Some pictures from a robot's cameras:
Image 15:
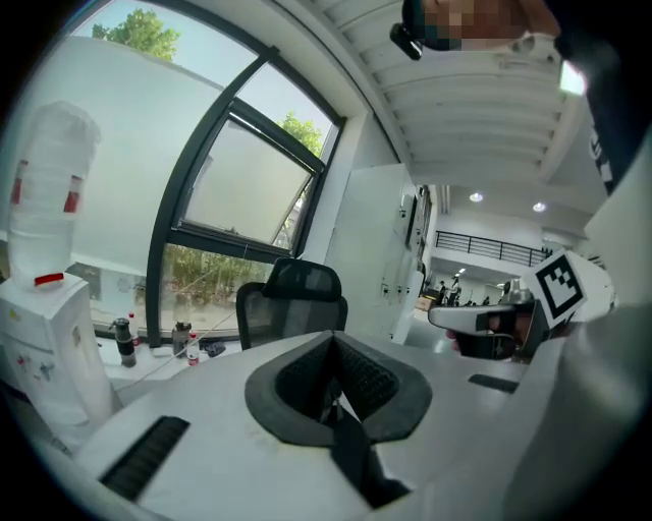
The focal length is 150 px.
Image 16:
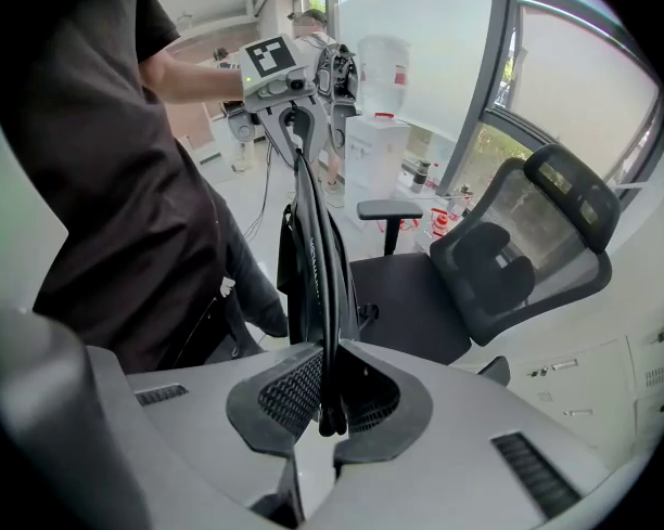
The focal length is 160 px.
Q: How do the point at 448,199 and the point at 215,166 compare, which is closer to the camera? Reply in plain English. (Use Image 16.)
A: In the comparison between the point at 448,199 and the point at 215,166, the closer to the camera is the point at 448,199.
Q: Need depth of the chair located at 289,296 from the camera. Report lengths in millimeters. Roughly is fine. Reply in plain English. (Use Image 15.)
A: Judging by eye, the chair located at 289,296 is 613 millimetres from the camera.
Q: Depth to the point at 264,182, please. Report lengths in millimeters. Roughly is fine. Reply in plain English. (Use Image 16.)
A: The range from the camera to the point at 264,182 is 1894 millimetres.
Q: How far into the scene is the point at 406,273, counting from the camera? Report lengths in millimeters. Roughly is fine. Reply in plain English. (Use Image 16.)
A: The range from the camera to the point at 406,273 is 638 millimetres.
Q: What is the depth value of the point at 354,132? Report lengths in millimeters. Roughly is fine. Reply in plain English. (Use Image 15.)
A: From where the picture was taken, the point at 354,132 is about 1123 millimetres away.
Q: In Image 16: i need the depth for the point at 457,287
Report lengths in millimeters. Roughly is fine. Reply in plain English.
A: In camera coordinates, the point at 457,287 has a depth of 567 millimetres.
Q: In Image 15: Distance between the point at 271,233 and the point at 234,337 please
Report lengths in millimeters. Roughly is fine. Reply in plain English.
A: The distance from the point at 271,233 to the point at 234,337 is 869 millimetres.
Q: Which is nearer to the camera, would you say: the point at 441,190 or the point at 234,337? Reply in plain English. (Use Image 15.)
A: The nearer to the camera, of the point at 441,190 and the point at 234,337, is the point at 234,337.
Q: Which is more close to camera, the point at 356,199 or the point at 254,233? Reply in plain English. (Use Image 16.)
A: Of the point at 356,199 and the point at 254,233, the camera is closer to the point at 356,199.
